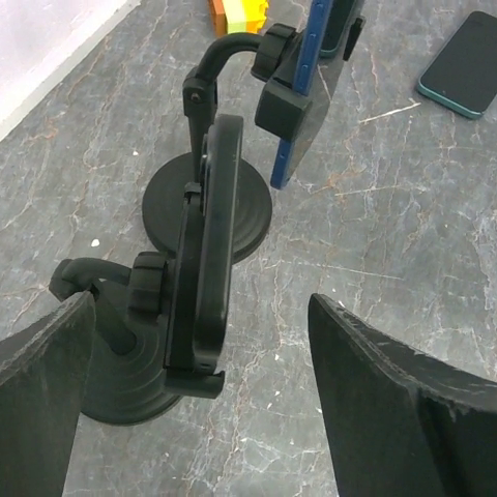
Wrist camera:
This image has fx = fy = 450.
Prompt: the depth at the phone near column 469, row 69? Report lengths in mm. Answer in a sentence.
Response: The z-distance from the camera to the phone near column 469, row 69 is 449 mm.

Prompt: The phone near column 469, row 69 — left of the gripper or not? Yes or no?
Response: no

